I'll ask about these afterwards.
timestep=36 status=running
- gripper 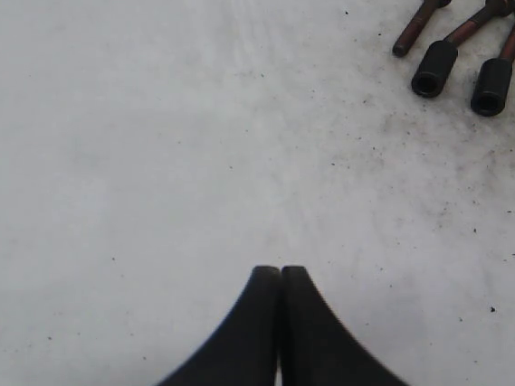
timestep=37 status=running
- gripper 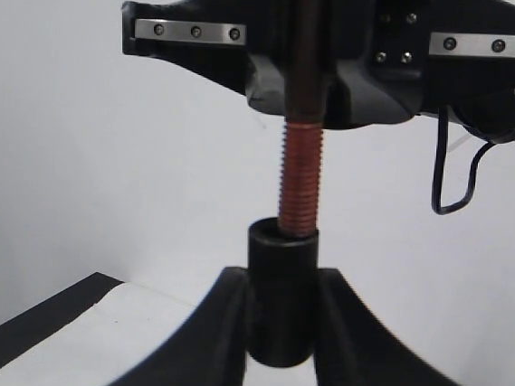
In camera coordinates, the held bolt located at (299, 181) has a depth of 0.105 metres.
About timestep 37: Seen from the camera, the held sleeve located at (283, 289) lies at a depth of 0.105 metres.
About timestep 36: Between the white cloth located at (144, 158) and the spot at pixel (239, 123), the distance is 0.050 metres.
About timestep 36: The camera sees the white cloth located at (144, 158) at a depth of 0.206 metres.
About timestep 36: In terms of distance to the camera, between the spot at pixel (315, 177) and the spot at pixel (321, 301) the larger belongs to the spot at pixel (315, 177).
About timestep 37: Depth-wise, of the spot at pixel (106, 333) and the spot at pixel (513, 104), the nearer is the spot at pixel (513, 104).
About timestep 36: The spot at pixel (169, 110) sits 0.222 metres from the camera.
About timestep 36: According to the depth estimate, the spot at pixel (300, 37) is 0.264 metres from the camera.
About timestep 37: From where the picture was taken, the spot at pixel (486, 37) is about 0.145 metres away.
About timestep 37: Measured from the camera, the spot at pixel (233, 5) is 0.161 metres away.
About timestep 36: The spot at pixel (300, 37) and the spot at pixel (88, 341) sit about 0.197 metres from each other.
